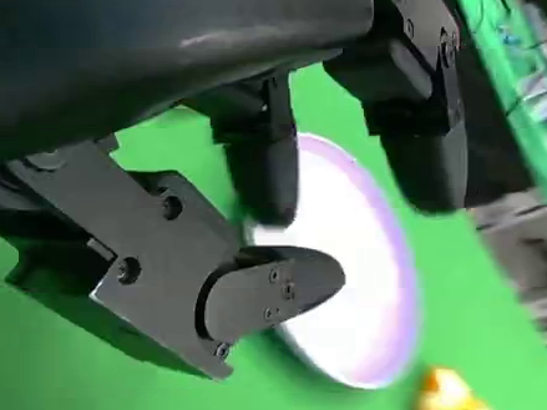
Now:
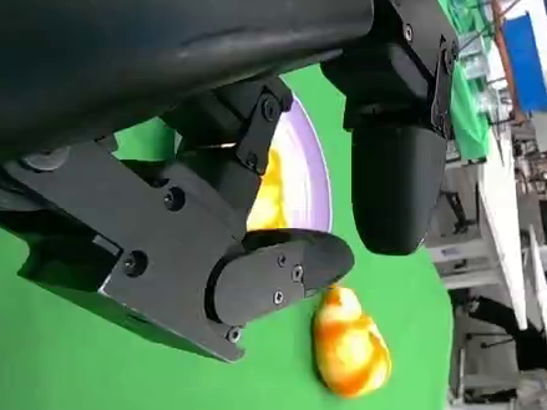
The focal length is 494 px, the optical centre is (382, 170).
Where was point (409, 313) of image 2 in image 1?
[518, 385]
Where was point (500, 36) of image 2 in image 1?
out of view
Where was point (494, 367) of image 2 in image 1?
out of view
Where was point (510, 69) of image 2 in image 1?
out of view
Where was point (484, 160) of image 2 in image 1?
out of view
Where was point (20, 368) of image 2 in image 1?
out of view
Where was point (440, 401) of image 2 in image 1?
out of view
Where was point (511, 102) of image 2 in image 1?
out of view
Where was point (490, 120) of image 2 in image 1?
out of view
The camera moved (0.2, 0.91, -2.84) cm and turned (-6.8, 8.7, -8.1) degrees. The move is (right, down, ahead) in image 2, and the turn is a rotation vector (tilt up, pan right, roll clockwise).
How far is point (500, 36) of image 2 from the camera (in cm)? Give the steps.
In image 1: out of view, so can't triangulate
Depth by eye ≈ 116.4 cm
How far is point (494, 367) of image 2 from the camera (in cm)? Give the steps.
In image 1: out of view, so can't triangulate
Depth by eye ≈ 316.9 cm
